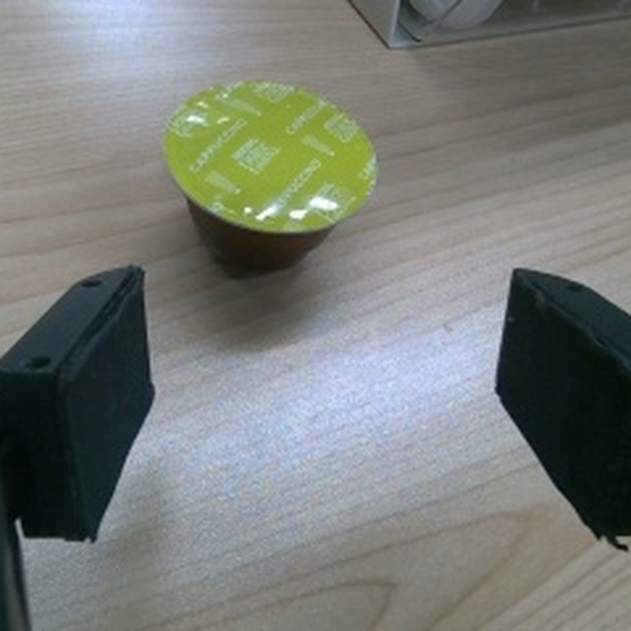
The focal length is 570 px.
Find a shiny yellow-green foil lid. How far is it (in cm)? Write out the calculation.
Position in the image: (269, 172)
Endpoints: (166, 157), (374, 157)
Size in pixels = 374 - 166 = 208 px
True size ≈ 5.2 cm
Depth = focal length · true size / size in pixels = 570 · 5.2 / 208 = 14.2 cm
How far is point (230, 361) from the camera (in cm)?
15.0
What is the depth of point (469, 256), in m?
0.18
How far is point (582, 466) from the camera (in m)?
0.09
